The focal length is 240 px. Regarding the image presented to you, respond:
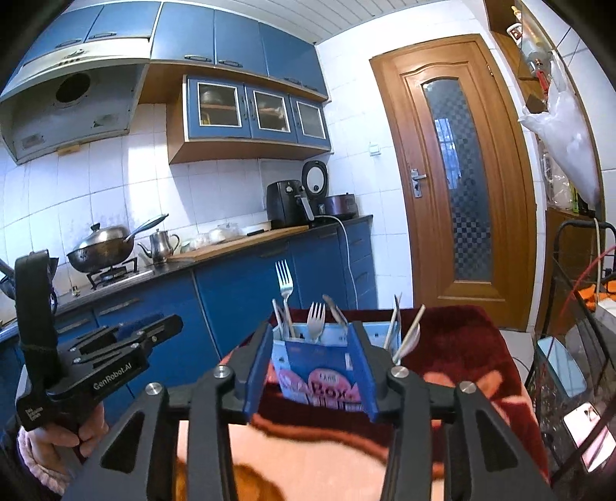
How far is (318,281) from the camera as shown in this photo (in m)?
1.204

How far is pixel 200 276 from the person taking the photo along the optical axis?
74.8 centimetres

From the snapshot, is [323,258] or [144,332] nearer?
[144,332]

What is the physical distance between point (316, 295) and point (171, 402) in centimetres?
113.5

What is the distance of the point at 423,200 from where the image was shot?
1.277 meters

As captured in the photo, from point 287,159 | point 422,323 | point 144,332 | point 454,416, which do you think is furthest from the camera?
point 287,159

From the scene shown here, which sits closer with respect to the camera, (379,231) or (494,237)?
(494,237)

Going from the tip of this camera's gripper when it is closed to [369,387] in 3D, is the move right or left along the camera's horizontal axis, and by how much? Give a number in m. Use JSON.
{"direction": "right", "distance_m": 0.022}

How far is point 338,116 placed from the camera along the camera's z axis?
4.821ft

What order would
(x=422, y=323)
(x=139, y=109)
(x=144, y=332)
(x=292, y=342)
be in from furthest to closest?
1. (x=139, y=109)
2. (x=422, y=323)
3. (x=292, y=342)
4. (x=144, y=332)

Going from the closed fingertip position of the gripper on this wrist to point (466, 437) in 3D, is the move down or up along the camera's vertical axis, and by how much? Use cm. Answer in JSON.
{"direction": "down", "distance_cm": 1.6}

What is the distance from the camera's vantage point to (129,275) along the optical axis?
64.9 cm

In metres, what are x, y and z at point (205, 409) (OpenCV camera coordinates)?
(-0.034, 0.046, 0.062)

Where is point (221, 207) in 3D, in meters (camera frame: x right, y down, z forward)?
(-0.519, -0.361, 1.310)

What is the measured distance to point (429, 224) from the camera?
1299 millimetres

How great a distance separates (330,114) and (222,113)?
0.897 metres

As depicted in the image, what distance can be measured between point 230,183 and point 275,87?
0.690 metres

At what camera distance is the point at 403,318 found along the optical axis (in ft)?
1.682

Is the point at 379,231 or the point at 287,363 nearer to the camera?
the point at 287,363

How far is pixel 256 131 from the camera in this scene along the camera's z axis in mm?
1102

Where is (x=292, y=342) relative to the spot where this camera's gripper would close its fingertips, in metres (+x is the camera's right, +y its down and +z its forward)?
(-0.023, 0.060, 0.169)

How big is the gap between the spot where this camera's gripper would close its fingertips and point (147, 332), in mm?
139

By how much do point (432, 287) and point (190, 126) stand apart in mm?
1644

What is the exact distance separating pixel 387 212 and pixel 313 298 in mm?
787

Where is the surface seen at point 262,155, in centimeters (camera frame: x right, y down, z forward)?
(-30.0, -73.6, 140.2)

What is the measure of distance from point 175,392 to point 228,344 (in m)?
0.836

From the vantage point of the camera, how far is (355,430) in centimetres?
24.9
